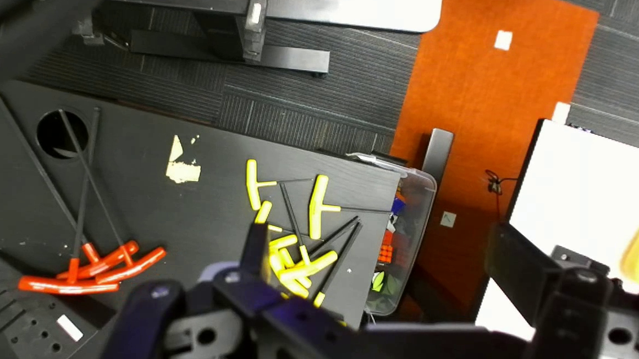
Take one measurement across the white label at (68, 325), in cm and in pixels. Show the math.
Physical size ≈ 4.4 cm
Edge pixels: (60, 317), (80, 338)
Size in pixels = √((80 − 60)² + (338 − 317)²) = 29 px
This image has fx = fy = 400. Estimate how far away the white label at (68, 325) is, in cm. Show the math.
Distance = focal length × physical size ÷ size in pixels = 400 × 4.4 ÷ 29 = 60.7 cm
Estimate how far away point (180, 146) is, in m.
0.63
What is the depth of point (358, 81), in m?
1.42
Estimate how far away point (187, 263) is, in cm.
65.8
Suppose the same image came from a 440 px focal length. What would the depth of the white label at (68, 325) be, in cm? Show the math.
Distance = focal length × physical size ÷ size in pixels = 440 × 4.4 ÷ 29 = 66.8 cm
